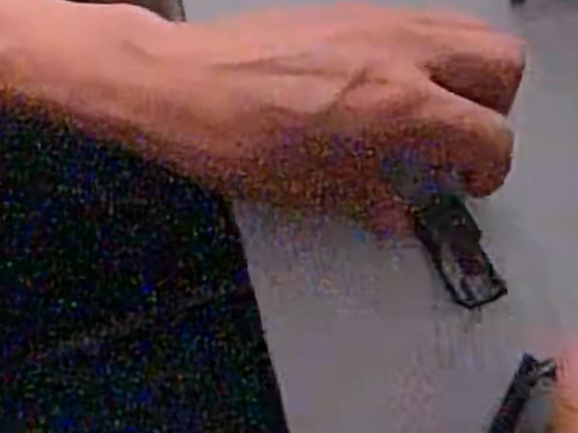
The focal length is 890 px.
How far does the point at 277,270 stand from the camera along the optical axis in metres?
0.345

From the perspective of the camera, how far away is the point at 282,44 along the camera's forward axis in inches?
11.08

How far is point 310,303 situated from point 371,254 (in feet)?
0.099

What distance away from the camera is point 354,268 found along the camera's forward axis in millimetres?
343

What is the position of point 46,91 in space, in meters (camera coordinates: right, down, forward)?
(-0.078, -0.040, 0.278)

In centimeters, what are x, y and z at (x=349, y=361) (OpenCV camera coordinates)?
(2.2, 5.5, 34.6)

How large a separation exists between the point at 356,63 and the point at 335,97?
0.043ft

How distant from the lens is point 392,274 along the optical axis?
343 mm

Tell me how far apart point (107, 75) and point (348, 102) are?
0.077 metres

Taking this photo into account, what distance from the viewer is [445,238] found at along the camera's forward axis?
336mm

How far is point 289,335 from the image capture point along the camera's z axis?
0.347 meters

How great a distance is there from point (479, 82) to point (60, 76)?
0.451 ft

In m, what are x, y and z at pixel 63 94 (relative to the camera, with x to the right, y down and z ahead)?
(-0.073, -0.039, 0.278)

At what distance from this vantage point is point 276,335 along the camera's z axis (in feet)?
1.142

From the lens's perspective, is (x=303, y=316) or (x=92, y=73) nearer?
(x=92, y=73)

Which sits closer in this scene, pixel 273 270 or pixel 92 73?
pixel 92 73

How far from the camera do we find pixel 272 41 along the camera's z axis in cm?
28.2

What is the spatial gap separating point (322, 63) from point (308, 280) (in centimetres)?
9.9

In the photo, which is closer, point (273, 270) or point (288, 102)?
point (288, 102)

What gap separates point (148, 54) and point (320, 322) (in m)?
0.128

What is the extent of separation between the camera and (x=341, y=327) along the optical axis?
1.138 ft
